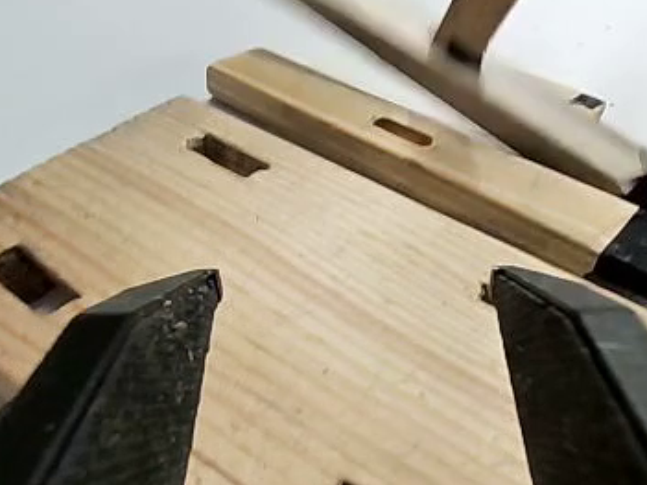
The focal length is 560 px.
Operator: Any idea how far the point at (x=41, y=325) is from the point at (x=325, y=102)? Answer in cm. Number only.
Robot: 15.9
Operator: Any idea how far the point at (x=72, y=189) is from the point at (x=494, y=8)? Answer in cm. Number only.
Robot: 19.2
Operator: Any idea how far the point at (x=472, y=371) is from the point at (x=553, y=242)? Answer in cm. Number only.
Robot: 7.6
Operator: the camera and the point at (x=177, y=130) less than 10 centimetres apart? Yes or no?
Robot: No.
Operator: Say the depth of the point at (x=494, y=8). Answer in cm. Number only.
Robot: 24.4
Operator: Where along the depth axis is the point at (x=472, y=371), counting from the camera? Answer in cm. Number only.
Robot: 16.6
